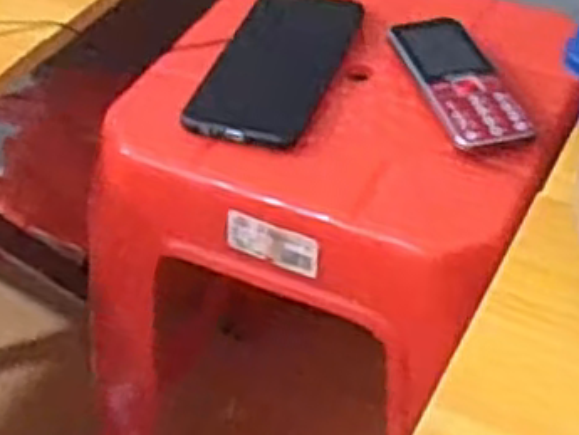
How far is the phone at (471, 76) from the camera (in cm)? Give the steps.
Opposite edges: (420, 20), (503, 146)
Physical size parallel to the image plane: about 9.7 cm
Size in pixels = sqrt((503 - 420)^2 + (146 - 20)^2) = 151 px
Focal length: about 1090 px
Distance = focal length * physical size / size in pixels = 1090 * 9.7 / 151 = 70.0 cm
